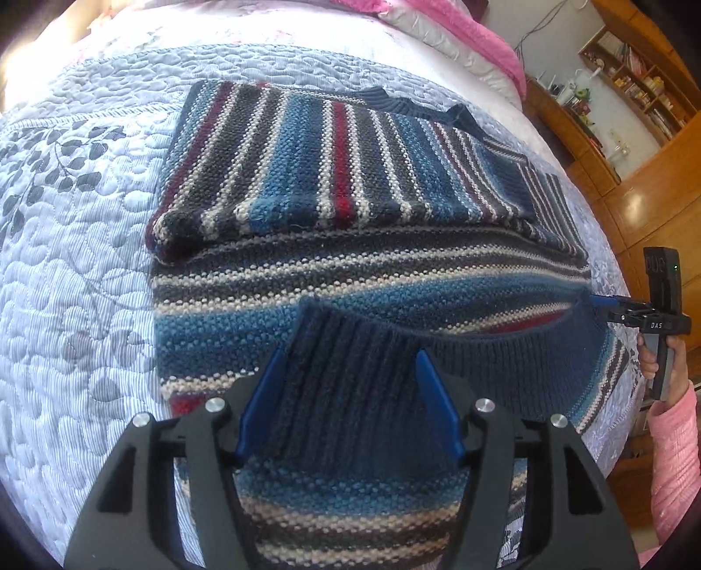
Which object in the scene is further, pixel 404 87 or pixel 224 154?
pixel 404 87

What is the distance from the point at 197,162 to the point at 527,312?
28.3 centimetres

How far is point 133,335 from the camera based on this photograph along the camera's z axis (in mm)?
112

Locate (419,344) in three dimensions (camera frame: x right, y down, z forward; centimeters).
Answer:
(3.7, 3.0, 14.2)

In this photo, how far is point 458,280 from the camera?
17.8 cm

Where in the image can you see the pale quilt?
[78, 263]

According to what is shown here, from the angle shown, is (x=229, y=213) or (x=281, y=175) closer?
(x=229, y=213)

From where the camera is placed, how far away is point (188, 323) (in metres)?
0.116

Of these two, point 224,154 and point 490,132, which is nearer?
point 224,154

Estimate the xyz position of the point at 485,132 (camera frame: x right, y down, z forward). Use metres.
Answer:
(0.225, -0.262, 0.355)

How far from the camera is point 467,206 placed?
0.645ft

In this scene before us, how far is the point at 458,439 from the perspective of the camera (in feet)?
0.218

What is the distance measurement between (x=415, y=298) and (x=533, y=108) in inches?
92.11

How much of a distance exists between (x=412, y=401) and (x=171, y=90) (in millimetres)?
353

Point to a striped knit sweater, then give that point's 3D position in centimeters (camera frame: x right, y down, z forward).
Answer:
(350, 175), at (0.0, -7.9, 17.7)

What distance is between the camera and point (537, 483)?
0.049 metres

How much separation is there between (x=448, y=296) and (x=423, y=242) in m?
0.042

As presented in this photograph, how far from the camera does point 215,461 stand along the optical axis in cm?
5.1

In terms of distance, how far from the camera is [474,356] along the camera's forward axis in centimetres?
15.3
